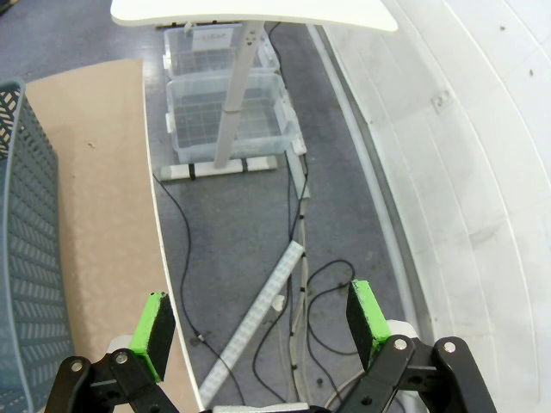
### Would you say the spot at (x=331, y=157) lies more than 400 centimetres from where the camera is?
No

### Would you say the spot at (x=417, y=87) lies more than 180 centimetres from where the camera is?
No

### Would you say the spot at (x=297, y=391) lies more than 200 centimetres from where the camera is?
No

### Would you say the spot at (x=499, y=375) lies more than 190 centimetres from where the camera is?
No

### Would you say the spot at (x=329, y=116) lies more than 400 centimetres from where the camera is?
No

